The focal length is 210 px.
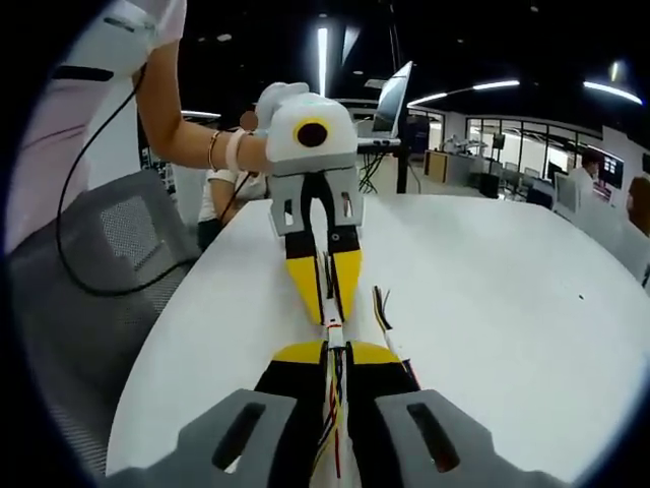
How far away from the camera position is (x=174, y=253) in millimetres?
262

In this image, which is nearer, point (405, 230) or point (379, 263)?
point (379, 263)

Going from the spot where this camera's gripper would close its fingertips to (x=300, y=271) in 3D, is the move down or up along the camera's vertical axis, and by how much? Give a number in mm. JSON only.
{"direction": "up", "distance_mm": 38}

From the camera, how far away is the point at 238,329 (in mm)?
181

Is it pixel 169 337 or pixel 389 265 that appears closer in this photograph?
pixel 169 337

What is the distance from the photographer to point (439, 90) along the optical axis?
416.0cm

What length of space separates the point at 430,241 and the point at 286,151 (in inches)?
10.62

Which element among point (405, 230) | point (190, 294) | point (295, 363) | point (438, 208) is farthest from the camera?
point (438, 208)

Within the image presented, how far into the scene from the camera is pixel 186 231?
0.303m

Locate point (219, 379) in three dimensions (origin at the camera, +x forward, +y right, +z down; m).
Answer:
(0.131, -0.090, 0.106)

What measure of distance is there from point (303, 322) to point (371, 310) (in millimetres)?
68

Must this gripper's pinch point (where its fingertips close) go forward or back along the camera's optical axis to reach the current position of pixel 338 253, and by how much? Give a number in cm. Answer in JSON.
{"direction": "forward", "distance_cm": 2.8}

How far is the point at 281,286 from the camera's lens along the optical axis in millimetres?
241

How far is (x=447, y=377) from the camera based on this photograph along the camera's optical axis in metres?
0.129

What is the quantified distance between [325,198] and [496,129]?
23.673 feet

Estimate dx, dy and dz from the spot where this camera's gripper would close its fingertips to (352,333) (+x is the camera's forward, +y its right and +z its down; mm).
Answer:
(52, 7, 21)

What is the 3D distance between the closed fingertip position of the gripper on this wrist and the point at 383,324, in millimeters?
68

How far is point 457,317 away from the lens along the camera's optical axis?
184mm

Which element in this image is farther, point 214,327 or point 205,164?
point 205,164

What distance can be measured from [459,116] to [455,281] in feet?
24.681

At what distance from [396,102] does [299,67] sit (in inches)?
184.22

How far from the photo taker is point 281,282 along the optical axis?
248 millimetres

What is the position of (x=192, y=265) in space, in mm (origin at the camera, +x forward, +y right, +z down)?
(291, -223, 29)

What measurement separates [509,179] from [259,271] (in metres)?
6.145

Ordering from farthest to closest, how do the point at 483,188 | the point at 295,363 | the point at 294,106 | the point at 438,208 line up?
the point at 483,188 → the point at 438,208 → the point at 294,106 → the point at 295,363

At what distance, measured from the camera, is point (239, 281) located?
0.814ft

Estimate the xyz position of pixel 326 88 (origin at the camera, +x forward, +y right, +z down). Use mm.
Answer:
(4791, -150, -4434)
